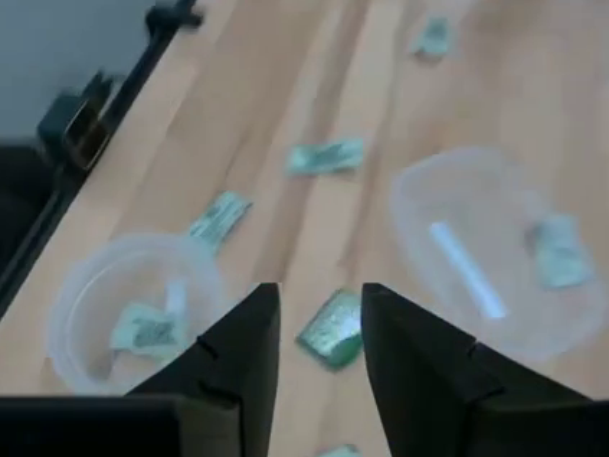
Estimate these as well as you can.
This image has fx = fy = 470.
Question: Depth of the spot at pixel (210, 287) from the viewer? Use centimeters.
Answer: 33.3 centimeters

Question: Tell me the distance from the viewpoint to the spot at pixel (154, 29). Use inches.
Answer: 18.7 inches

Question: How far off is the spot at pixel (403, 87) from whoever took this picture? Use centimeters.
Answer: 44.0 centimeters

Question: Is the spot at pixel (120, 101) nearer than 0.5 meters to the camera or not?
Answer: yes

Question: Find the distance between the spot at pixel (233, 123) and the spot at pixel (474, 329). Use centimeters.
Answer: 25.6 centimeters

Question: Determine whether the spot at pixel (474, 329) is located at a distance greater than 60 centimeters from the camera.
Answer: no

